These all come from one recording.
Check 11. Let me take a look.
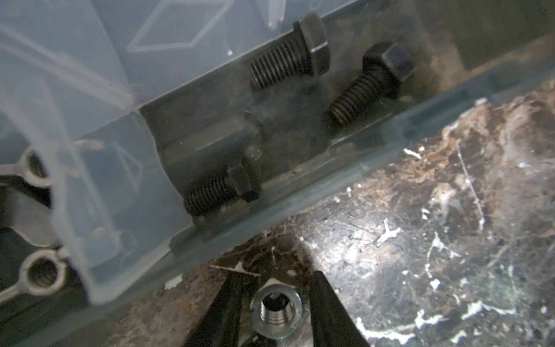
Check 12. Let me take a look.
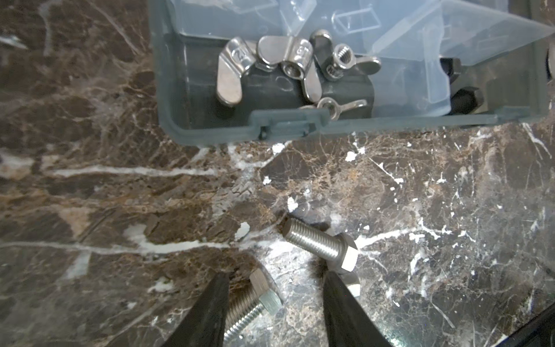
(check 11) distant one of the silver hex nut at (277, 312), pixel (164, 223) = the silver hex nut at (277, 312)
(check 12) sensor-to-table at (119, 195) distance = 11 cm
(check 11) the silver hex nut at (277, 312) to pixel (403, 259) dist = 7 cm
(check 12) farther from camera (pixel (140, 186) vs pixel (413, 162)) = pixel (413, 162)
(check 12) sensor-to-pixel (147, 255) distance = 11 cm
